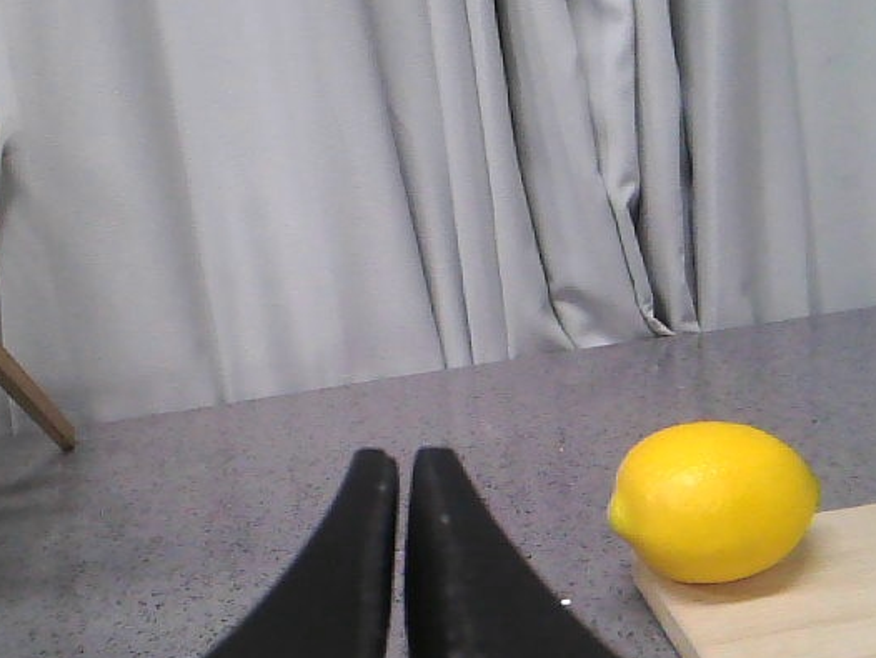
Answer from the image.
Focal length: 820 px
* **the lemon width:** 3.4 inches
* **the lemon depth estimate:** 12.9 inches
